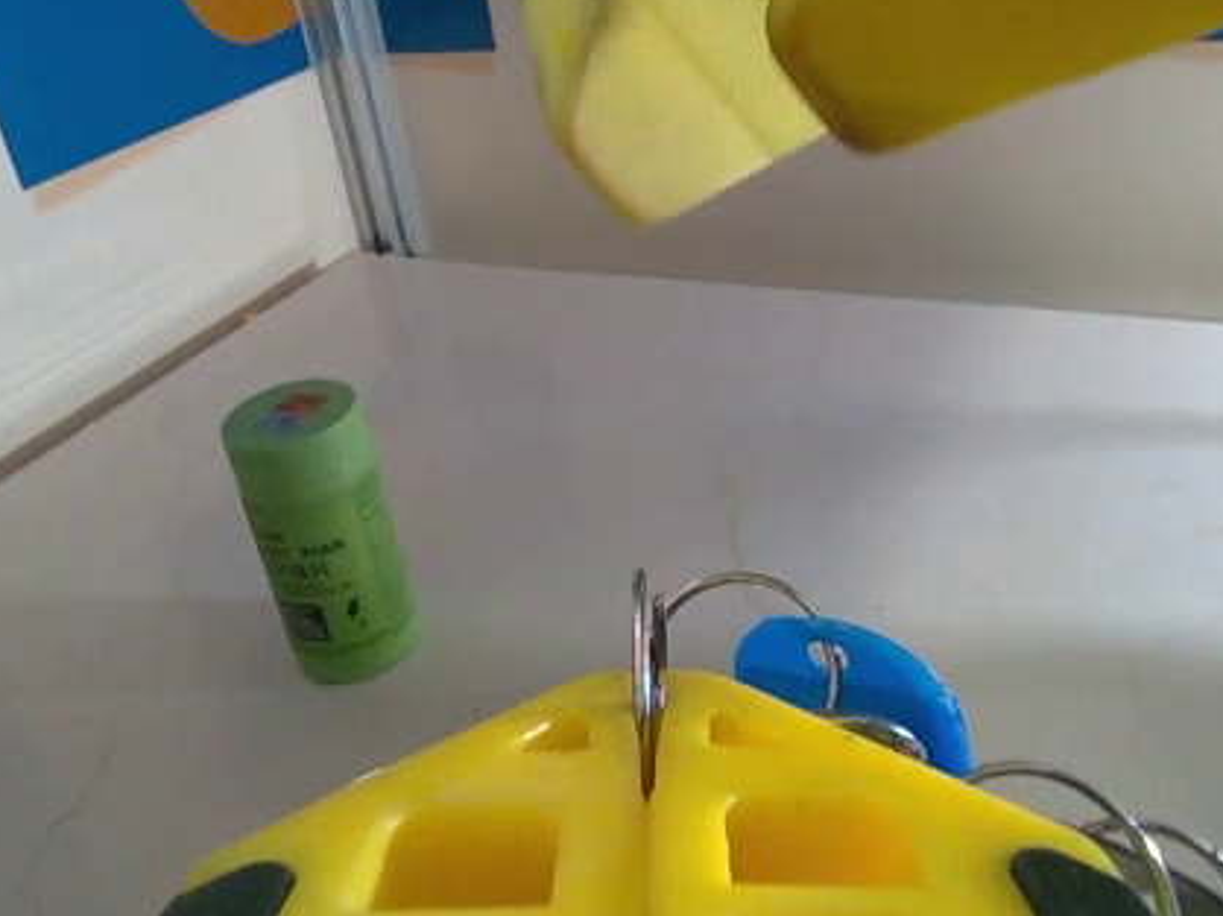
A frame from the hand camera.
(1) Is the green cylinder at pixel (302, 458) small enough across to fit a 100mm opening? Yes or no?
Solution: Yes.
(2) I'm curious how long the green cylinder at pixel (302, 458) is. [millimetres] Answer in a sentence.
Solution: In the real world, the longest dimension of the green cylinder at pixel (302, 458) is about 113mm.
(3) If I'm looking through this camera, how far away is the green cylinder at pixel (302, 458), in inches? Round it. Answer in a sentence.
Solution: Seen from the camera, the green cylinder at pixel (302, 458) lies at a depth of 16in.
